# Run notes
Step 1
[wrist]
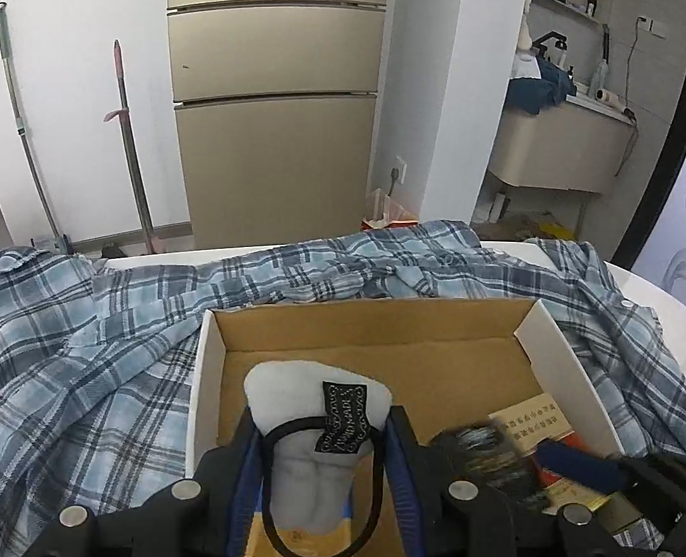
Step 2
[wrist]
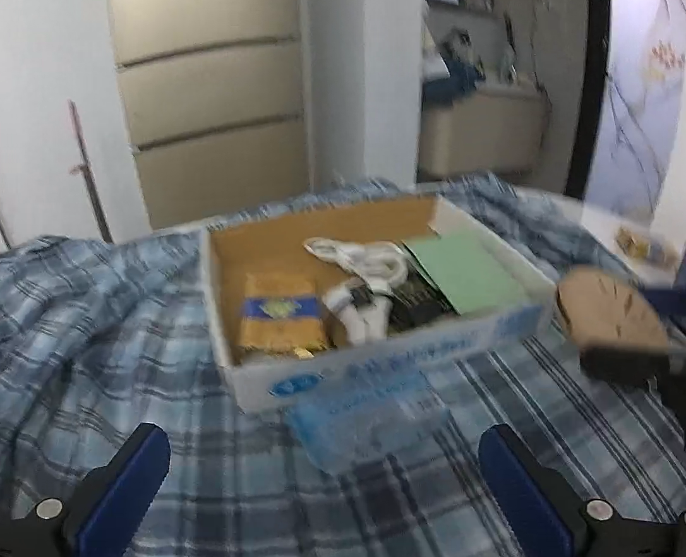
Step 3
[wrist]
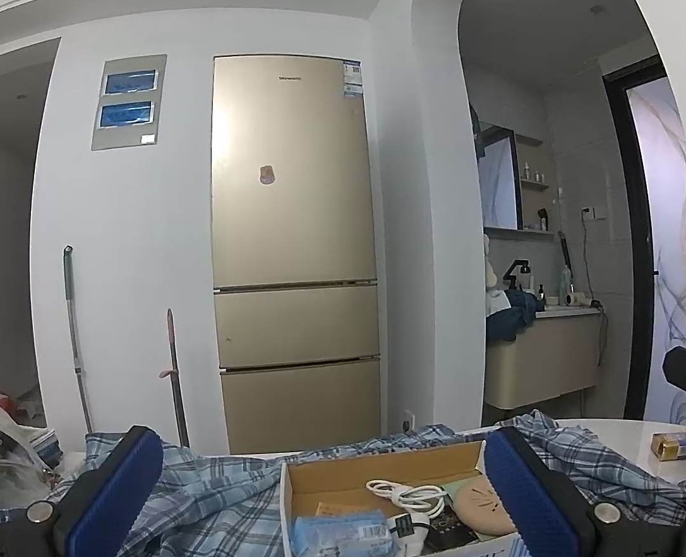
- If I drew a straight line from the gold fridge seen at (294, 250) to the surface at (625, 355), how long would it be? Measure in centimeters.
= 183.0
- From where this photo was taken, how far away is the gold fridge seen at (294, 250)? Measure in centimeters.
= 119.4
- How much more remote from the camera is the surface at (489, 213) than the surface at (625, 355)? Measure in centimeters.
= 50.3
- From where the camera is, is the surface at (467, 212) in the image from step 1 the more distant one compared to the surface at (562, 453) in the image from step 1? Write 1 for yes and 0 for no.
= 1
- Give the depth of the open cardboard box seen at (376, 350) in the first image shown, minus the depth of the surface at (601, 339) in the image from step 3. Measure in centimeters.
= -138.3
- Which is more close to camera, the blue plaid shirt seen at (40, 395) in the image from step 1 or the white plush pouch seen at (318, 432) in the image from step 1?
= white plush pouch
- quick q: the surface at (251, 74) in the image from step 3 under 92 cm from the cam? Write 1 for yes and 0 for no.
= 0
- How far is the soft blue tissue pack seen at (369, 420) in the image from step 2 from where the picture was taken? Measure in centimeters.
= 18.5
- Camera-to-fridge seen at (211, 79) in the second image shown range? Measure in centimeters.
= 92.6
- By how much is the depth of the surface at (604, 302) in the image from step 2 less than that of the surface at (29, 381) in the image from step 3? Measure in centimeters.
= 241.4
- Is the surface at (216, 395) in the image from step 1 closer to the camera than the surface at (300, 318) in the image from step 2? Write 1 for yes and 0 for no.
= 1
